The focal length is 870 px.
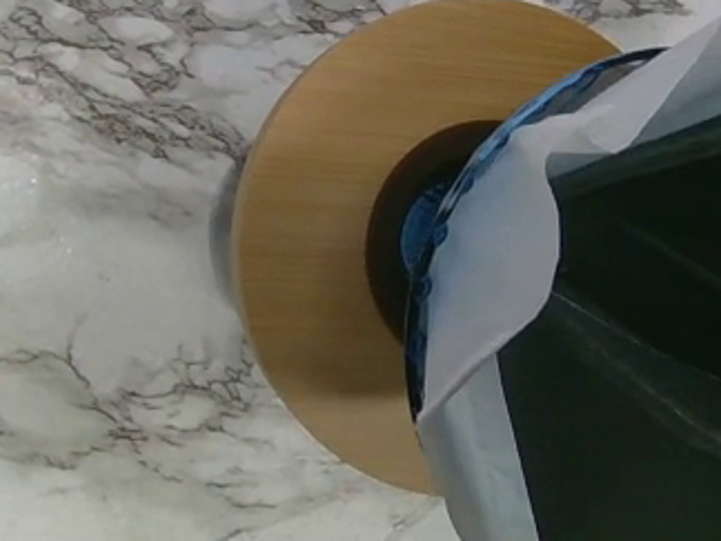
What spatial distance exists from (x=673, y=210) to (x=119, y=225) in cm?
21.3

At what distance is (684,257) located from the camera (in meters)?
0.174

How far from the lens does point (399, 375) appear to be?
0.687ft

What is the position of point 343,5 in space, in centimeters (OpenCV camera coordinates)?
(-0.7, -10.5, 34.1)

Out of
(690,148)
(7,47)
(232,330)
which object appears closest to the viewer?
(690,148)

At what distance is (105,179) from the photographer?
1.048 ft

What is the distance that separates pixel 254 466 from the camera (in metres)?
0.351

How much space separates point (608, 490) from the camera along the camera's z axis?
0.106 m

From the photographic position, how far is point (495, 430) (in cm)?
15.0

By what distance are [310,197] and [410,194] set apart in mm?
24

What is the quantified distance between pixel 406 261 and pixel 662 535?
4.66 inches

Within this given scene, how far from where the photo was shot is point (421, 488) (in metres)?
0.215

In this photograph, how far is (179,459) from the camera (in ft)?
1.118

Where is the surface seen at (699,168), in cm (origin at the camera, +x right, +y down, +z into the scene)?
(6.1, -1.9, 16.3)

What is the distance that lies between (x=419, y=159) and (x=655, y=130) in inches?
2.18

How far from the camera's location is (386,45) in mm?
200

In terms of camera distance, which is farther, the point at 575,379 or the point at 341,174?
the point at 341,174

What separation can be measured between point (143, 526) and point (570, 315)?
0.848ft

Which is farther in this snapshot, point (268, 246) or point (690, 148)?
point (268, 246)

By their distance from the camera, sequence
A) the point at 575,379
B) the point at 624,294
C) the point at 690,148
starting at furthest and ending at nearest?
the point at 624,294 → the point at 690,148 → the point at 575,379

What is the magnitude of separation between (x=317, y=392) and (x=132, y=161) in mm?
156

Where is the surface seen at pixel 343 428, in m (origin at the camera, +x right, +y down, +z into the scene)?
(-0.004, 0.036, 0.207)

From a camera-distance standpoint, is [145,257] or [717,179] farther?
[145,257]
